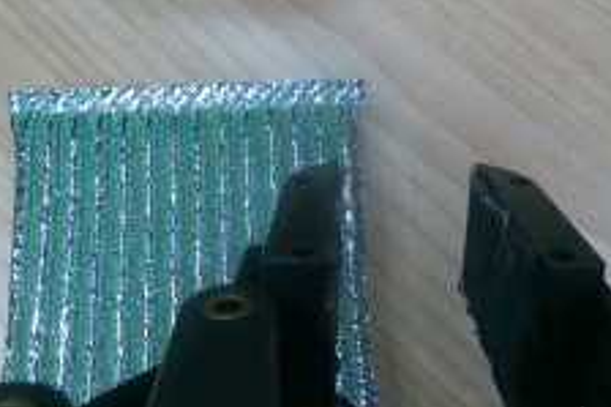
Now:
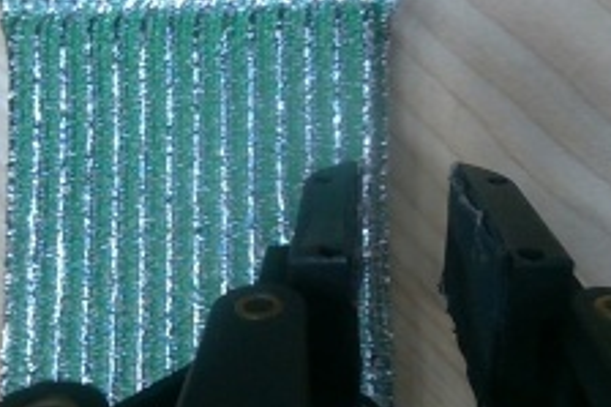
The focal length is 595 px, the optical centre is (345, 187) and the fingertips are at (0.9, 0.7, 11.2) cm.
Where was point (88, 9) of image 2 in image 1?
[97, 109]
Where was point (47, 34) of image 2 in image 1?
[58, 129]
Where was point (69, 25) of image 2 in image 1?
[79, 122]
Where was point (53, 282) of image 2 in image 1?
[54, 357]
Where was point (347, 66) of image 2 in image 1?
[329, 154]
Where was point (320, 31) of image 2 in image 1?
[305, 125]
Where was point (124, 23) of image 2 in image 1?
[130, 120]
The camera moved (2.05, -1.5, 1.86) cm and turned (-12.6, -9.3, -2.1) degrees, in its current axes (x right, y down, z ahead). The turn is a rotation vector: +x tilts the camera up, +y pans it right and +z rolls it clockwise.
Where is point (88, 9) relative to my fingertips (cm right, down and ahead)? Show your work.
Match in image 1: (97, 109)
Lens distortion: small
With the camera's turn undone = (97, 109) rotated by (12.6, 9.3, 2.1) degrees = (199, -30)
Shift in x = 199 − 88 = 111 px
Pixels from centre = 199 − 345 = -146 px
Depth = (focal length × move right − pixels from centre × move ahead) ÷ shift = (595 × 2.05 − (-146) × 1.86) ÷ 111 = (1219.75 − (-271.56)) ÷ 111 = 1491.31 ÷ 111 = 13.4 cm
Right of the camera = (x − centre x) × depth ÷ focal length = (88 − 345) × 13.4 ÷ 595 = -5.8 cm
Down from the camera = (y − centre y) × depth ÷ focal length = (9 − 187) × 13.4 ÷ 595 = -4.0 cm
Offset = (right, down, depth) − fingertips = (-5.8, -4.0, 13.4) − (0.9, 0.7, 11.2) = (-6.7, -4.7, 2.2) cm
Between the fingers? no
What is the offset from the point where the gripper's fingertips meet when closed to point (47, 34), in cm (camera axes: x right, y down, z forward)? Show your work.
Match in image 1: (58, 129)
Lens distortion: small
With the camera's turn undone = (58, 129) rotated by (12.6, 9.3, 2.1) degrees = (164, -9)
Shift in x = 164 − 47 = 117 px
Pixels from centre = 164 − 345 = -181 px
Depth = (focal length × move right − pixels from centre × move ahead) ÷ shift = (595 × 2.05 − (-181) × 1.86) ÷ 117 = (1219.75 − (-336.66)) ÷ 117 = 1556.41 ÷ 117 = 13.3 cm
Right of the camera = (x − centre x) × depth ÷ focal length = (47 − 345) × 13.3 ÷ 595 = -6.7 cm
Down from the camera = (y − centre y) × depth ÷ focal length = (34 − 187) × 13.3 ÷ 595 = -3.4 cm
Offset = (right, down, depth) − fingertips = (-6.7, -3.4, 13.3) − (0.9, 0.7, 11.2) = (-7.6, -4.1, 2.1) cm
Between the fingers? no
